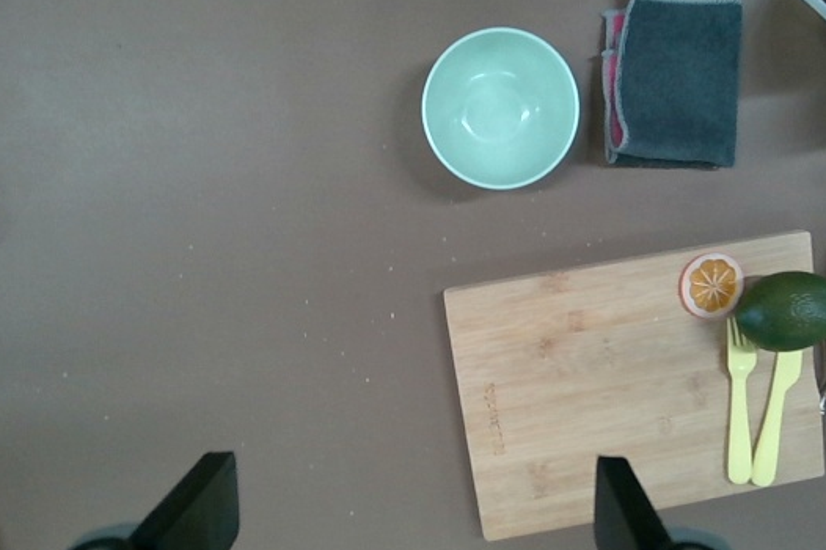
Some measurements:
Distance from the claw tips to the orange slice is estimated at 43 centimetres.
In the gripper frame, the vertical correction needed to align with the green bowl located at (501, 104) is 14 centimetres up.
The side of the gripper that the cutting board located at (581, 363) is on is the right.
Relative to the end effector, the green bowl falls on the right.
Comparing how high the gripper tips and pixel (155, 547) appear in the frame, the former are higher.
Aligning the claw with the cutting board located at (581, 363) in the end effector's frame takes 12 centimetres right and 8 centimetres down.
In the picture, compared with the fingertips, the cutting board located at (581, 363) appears higher.
